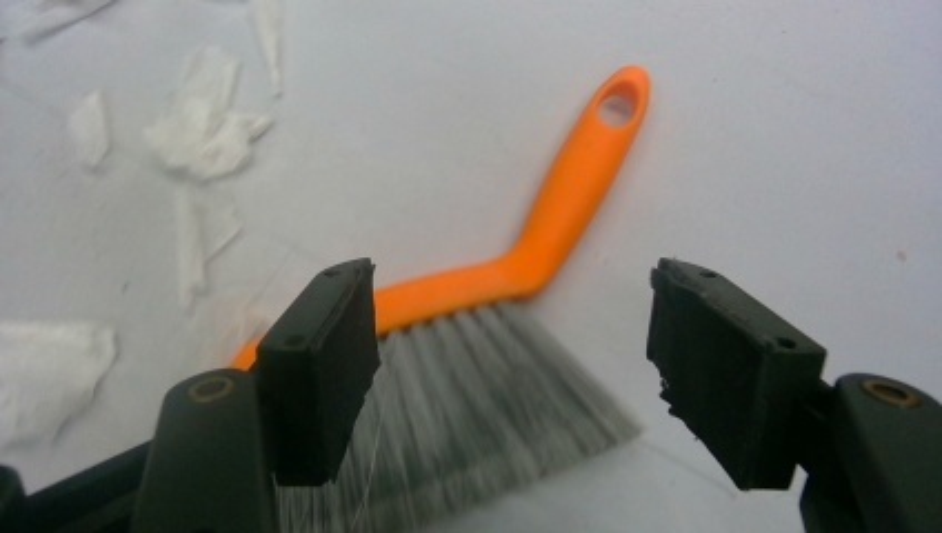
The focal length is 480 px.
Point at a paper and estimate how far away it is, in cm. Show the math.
Location: (56, 354)
Opposite edges: (58, 323), (58, 431)
Size in the image = 431 − 323 = 108 px
Real size ≈ 4.1 cm
Depth = focal length × real size ÷ size in the image = 480 × 4.1 ÷ 108 = 18.2 cm
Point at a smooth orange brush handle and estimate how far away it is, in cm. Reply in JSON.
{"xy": [514, 274], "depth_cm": 17.3}
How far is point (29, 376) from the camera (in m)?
0.180
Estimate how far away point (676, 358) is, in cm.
9.0
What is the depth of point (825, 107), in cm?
21.0
